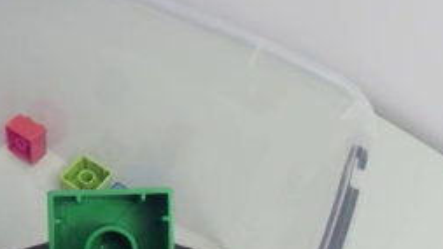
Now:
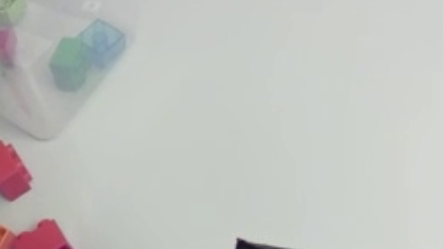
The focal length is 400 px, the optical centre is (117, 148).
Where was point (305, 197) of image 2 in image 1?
out of view
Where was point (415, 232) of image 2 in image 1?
out of view
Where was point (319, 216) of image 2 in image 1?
out of view
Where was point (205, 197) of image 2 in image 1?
out of view
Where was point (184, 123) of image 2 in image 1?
out of view
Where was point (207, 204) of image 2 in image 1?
out of view
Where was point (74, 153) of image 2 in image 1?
out of view
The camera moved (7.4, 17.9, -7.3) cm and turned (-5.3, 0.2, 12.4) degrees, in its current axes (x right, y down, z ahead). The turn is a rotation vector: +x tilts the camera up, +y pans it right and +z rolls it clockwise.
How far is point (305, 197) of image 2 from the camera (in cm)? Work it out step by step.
Same point in image 1: out of view, so can't triangulate
Depth: about 26.7 cm
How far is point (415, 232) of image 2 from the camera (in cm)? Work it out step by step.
Same point in image 1: out of view, so can't triangulate
Depth: about 23.9 cm
